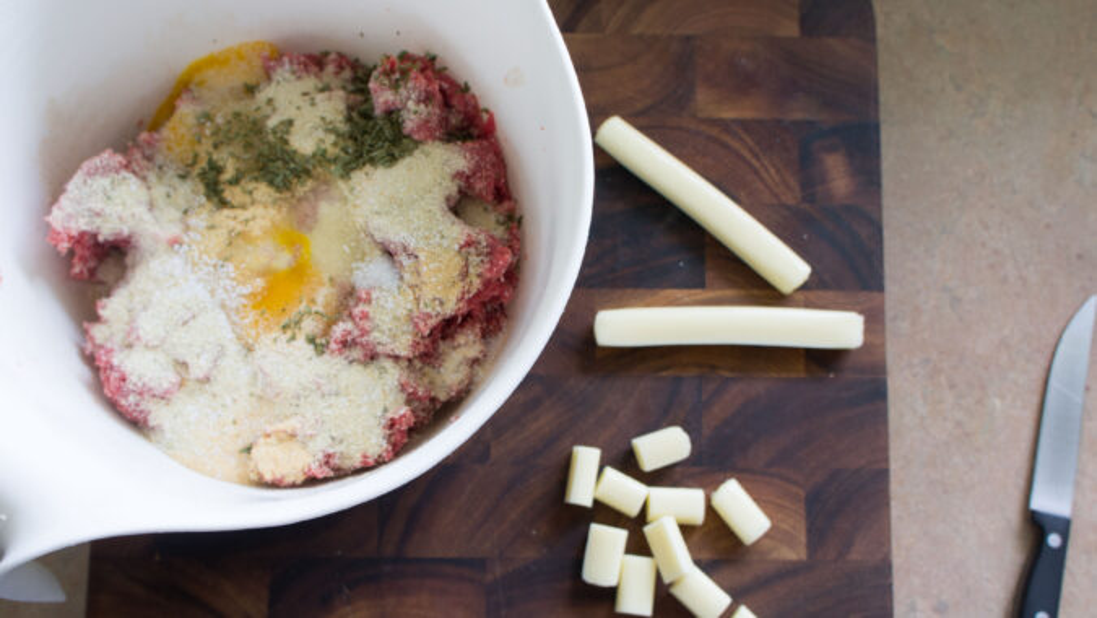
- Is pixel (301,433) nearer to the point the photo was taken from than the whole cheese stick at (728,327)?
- yes
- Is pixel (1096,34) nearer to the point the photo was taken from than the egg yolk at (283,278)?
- no
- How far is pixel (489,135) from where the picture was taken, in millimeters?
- 467 millimeters
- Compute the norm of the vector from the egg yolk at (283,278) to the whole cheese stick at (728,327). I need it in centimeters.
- 18.9 centimeters
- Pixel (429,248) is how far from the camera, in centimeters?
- 44.2 centimeters
